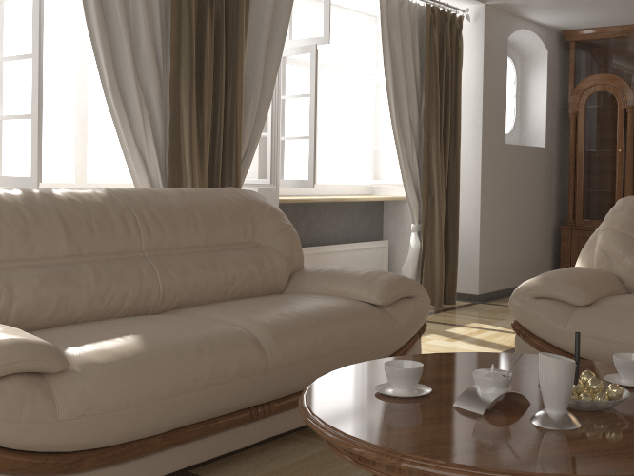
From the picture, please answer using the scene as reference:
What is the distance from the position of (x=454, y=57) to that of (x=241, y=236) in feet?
10.9

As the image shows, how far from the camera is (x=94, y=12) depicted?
149 inches

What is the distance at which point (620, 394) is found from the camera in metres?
2.04

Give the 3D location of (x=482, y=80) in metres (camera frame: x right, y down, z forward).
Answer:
(1.27, -1.21, 6.40)

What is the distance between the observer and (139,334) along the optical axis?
2.55 metres

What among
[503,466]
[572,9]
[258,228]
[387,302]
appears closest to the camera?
[503,466]

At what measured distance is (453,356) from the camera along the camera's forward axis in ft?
8.84

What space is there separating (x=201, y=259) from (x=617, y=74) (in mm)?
5161

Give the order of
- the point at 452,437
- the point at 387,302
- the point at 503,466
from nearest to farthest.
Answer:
the point at 503,466
the point at 452,437
the point at 387,302

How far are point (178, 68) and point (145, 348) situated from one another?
6.72 feet

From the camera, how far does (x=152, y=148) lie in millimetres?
4109

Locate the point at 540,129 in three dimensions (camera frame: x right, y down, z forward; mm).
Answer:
(1986, -960, 7397)

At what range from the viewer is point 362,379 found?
7.81 feet

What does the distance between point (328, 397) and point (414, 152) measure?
3976mm

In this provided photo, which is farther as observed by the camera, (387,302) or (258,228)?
(258,228)

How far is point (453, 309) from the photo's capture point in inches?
242

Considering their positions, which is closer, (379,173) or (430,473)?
(430,473)

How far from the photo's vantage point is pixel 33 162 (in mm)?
3817

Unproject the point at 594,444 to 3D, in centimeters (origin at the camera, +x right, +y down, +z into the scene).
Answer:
(60, 44, 182)

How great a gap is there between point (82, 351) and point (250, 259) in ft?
3.94

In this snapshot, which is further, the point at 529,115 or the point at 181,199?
the point at 529,115

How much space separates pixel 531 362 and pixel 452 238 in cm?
371

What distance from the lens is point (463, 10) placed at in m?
6.29
